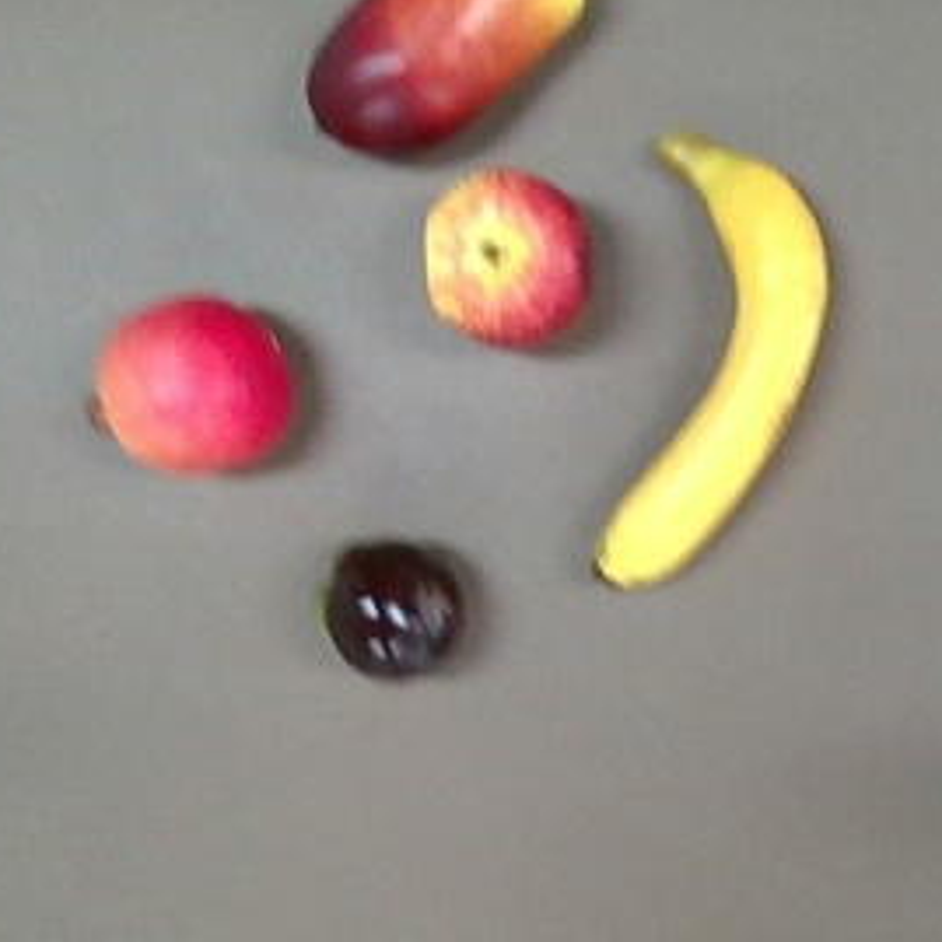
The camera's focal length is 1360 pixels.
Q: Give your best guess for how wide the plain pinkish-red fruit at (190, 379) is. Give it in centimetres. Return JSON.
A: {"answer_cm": 8.0}
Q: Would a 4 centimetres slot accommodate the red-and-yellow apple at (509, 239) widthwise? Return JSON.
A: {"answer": false}
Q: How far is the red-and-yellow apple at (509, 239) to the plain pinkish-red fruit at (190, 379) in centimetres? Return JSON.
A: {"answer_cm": 14.0}
